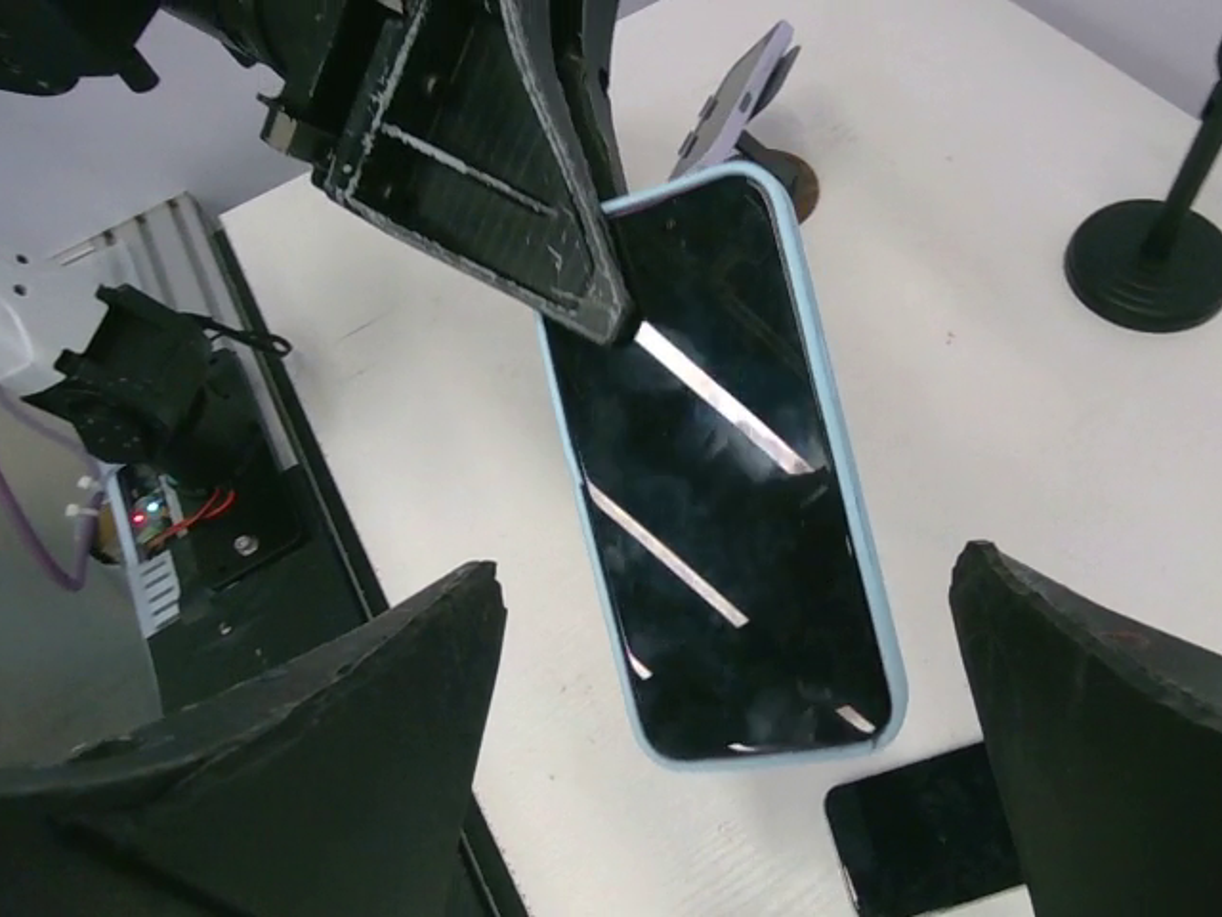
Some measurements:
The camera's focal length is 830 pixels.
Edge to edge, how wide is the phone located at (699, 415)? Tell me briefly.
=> Around 7.4cm, I'd say.
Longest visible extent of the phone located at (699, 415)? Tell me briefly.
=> Looks like 14.9cm.
